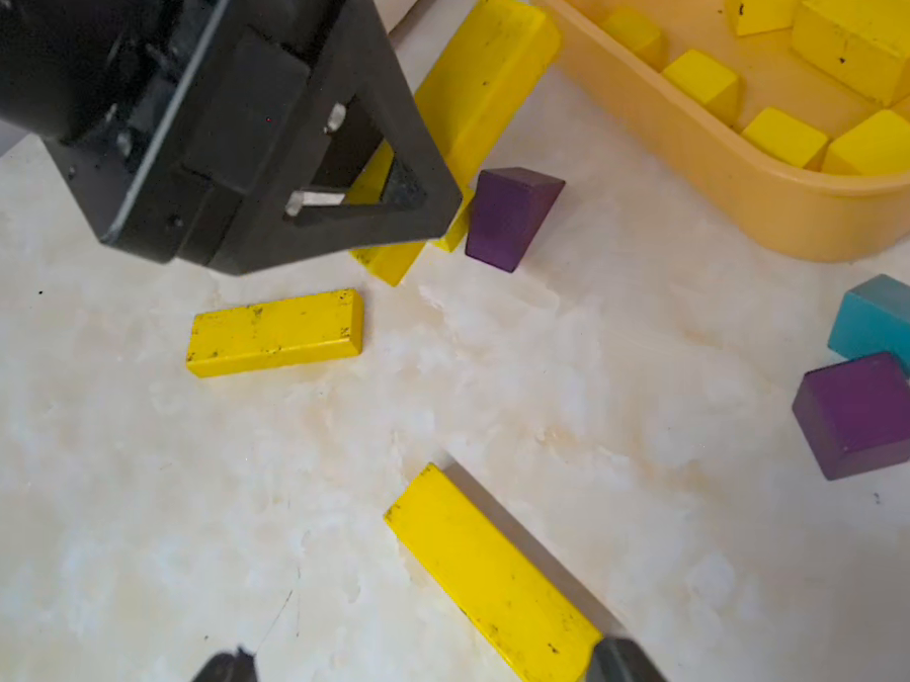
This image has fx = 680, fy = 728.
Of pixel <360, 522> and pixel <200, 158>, pixel <200, 158> is higher.
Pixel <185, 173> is 0.199 meters above the tabletop.
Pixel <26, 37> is 0.221 meters above the tabletop.
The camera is 0.278 meters above the tabletop.
